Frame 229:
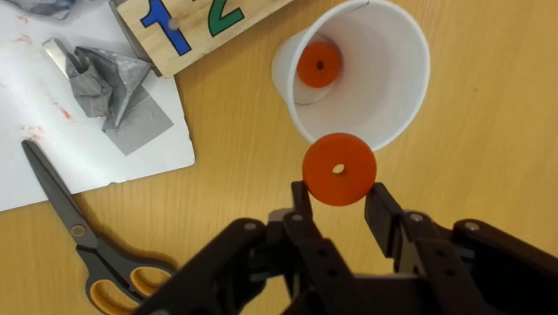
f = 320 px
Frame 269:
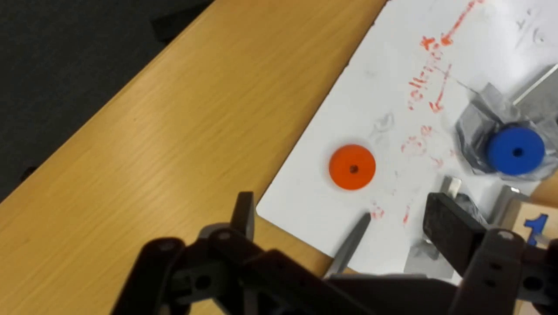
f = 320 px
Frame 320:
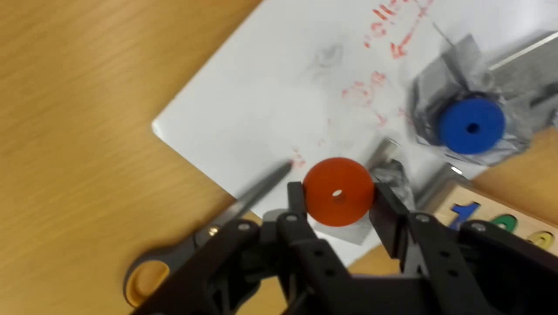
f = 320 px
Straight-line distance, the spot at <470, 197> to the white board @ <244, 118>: 17.2 centimetres.
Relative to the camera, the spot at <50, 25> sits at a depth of 19.4 centimetres.
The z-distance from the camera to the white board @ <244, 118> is 21.9 centimetres.
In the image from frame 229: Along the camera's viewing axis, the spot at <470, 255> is 11.5 centimetres out.
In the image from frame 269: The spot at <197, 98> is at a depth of 25.1 centimetres.
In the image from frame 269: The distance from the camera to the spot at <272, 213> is 26.8 centimetres.
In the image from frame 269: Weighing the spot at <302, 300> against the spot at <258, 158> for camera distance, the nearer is the spot at <302, 300>.
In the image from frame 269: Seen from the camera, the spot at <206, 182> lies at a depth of 26.6 centimetres.
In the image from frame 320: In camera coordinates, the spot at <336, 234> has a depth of 26.7 centimetres.
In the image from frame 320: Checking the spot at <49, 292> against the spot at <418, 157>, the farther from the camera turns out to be the spot at <49, 292>.
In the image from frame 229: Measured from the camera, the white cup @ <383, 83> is 21.7 centimetres away.
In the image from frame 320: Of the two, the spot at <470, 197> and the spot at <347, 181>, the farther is the spot at <470, 197>.
